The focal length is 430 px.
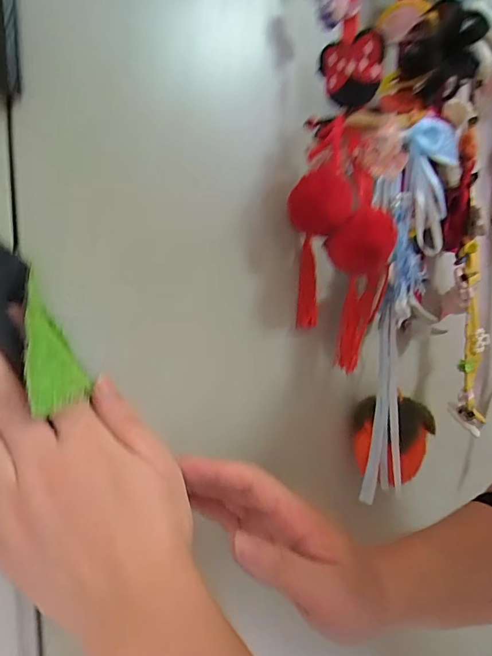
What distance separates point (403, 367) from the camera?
481 millimetres

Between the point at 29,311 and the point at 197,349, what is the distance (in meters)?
0.183

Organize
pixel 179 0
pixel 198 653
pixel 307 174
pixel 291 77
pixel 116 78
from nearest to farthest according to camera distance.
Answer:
pixel 198 653 → pixel 307 174 → pixel 179 0 → pixel 116 78 → pixel 291 77

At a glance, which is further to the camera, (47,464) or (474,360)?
(474,360)

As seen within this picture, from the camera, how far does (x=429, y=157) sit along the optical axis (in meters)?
0.385

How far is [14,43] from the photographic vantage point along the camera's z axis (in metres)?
0.235

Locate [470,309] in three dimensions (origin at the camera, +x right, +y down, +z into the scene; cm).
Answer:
(24.2, -2.0, 46.4)

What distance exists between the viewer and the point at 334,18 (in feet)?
1.093

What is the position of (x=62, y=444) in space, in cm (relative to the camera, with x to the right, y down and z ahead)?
(-9.8, 6.3, 23.0)

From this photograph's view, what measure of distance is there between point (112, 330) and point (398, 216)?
0.271 meters

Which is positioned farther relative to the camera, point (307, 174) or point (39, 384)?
point (307, 174)

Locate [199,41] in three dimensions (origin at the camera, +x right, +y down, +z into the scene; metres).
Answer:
(-0.059, -0.359, 0.540)

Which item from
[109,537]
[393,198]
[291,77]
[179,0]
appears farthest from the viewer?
[291,77]

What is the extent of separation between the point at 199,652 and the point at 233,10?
565 millimetres

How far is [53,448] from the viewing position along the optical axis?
22.8 cm

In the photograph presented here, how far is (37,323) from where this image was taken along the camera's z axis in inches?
9.34

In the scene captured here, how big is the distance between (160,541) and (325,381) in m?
0.242

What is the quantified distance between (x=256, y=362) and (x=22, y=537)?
242 millimetres

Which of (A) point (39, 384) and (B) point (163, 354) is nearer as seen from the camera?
(A) point (39, 384)

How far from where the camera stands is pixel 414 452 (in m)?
0.397

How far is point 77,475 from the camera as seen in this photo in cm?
22.7

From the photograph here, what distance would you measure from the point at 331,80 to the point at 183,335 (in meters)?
0.241

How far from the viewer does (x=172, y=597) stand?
21.4 cm
